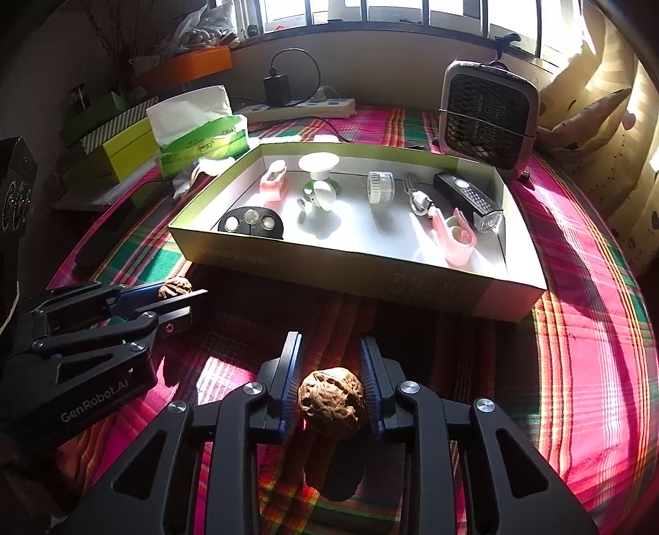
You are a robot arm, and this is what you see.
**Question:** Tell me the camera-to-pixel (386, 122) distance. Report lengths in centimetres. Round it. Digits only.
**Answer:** 37

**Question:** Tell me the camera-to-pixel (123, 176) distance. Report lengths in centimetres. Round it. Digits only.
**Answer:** 37

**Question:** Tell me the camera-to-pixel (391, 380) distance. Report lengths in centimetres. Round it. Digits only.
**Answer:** 8

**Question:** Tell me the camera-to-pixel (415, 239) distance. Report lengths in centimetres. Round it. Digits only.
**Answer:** 18

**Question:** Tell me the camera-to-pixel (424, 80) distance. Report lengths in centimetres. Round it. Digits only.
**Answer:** 41

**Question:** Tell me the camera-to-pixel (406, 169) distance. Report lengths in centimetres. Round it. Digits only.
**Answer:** 22

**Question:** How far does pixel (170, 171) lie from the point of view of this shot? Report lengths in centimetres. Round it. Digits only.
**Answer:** 28

